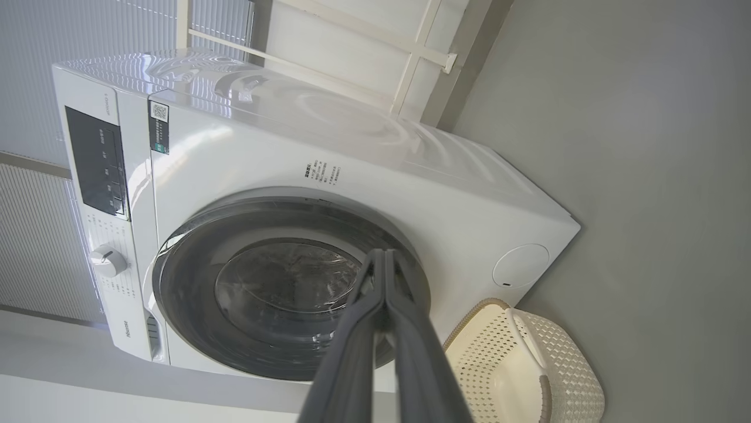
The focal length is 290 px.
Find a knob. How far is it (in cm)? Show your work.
Pixel: (107, 261)
Endpoints: (99, 246), (116, 275)
Size in pixels = √((116 − 99)² + (275 − 246)²) = 34 px
True size ≈ 5.4 cm
Distance from the camera = focal length × true size / size in pixels = 290 × 5.4 / 34 = 46.1 cm
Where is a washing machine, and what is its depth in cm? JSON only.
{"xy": [376, 159], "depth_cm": 40.7}
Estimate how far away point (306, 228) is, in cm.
39.7
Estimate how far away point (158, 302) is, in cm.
45.3
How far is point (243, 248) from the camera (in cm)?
43.9
